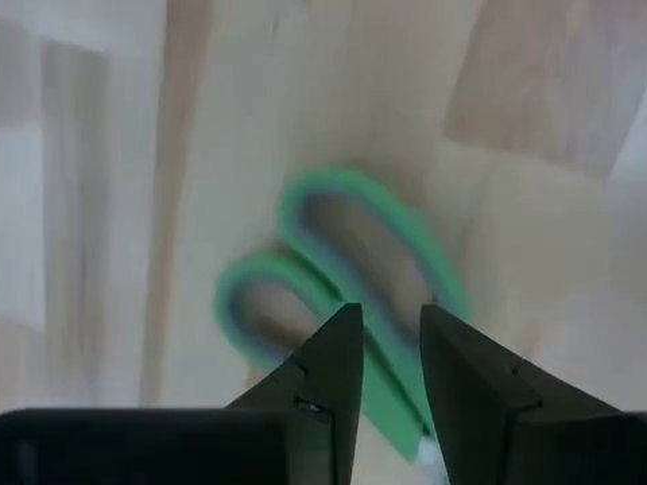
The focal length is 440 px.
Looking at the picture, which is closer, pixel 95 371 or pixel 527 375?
pixel 527 375

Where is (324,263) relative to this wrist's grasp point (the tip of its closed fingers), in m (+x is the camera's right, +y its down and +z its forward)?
(-0.017, -0.012, 0.032)

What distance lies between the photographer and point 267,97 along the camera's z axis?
135 mm

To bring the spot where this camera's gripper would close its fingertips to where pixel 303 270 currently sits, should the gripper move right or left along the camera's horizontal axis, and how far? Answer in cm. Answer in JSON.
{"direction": "left", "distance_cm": 2.4}

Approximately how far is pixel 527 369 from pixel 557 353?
3.02 inches

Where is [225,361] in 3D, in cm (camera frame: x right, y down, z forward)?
(-3.7, 4.5, 16.7)

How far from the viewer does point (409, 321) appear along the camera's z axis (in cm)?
14.1

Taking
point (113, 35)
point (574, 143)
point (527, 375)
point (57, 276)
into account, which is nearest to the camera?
point (527, 375)

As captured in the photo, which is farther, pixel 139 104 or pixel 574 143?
pixel 139 104

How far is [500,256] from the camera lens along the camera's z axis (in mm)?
129

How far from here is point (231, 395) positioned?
0.171 meters

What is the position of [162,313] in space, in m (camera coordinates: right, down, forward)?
(-0.061, 0.027, 0.169)

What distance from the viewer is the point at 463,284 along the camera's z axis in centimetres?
13.4

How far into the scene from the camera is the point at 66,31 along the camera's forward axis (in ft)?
0.483

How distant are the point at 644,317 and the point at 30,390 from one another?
24.5 cm

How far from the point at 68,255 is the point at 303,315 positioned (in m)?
0.097

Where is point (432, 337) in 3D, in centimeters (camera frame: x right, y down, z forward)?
(2.3, 2.0, 9.1)

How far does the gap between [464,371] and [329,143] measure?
0.271ft

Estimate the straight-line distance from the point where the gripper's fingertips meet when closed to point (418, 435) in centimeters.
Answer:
6.4

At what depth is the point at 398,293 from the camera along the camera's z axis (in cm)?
13.9

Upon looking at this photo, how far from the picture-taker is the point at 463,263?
0.132 meters

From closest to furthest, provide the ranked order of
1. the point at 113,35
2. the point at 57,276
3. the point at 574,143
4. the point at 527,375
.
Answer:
the point at 527,375, the point at 574,143, the point at 113,35, the point at 57,276

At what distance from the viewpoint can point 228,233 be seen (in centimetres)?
15.1

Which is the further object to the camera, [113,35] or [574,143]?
[113,35]

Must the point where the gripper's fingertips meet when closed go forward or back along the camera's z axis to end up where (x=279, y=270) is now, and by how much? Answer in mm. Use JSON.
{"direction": "forward", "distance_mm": 38}

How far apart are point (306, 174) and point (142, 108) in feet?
0.197

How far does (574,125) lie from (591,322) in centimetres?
5.9
